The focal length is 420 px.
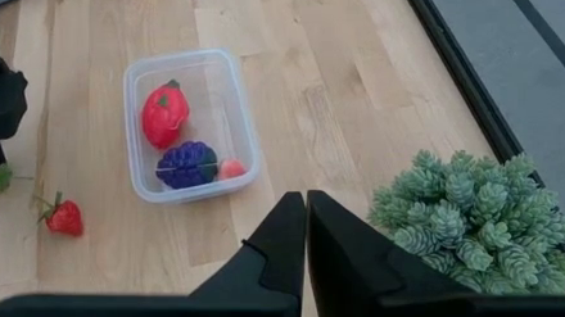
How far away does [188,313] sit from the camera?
0.113ft

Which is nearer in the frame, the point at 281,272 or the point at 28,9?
the point at 281,272

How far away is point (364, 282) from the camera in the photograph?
0.063 m

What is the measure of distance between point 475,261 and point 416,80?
0.940 ft

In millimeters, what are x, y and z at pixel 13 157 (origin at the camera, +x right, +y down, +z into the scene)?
(-293, -1, 435)

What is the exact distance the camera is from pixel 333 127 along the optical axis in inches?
18.86

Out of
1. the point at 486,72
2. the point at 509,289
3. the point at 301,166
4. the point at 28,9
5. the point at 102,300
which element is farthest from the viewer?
the point at 486,72

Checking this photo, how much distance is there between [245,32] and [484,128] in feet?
1.030

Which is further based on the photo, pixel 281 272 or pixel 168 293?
pixel 168 293

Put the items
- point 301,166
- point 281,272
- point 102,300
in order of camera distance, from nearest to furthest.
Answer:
point 102,300, point 281,272, point 301,166

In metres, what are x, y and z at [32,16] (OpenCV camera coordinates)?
(-0.339, -0.193, 0.535)

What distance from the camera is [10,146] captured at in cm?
44.1

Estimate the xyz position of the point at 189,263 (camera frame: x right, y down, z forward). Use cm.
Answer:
(-8.9, 10.0, 39.6)

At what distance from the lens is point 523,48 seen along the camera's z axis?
1733mm

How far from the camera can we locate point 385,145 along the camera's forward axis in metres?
0.472

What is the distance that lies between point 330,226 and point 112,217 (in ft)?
1.239

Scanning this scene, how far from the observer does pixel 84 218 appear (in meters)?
0.409

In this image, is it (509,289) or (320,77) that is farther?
(320,77)

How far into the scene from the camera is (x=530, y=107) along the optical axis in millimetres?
1585

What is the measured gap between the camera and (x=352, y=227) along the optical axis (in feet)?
0.269

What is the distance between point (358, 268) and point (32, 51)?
0.570 m

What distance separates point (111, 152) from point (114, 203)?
6.1cm

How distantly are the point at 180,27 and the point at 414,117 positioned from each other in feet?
1.049
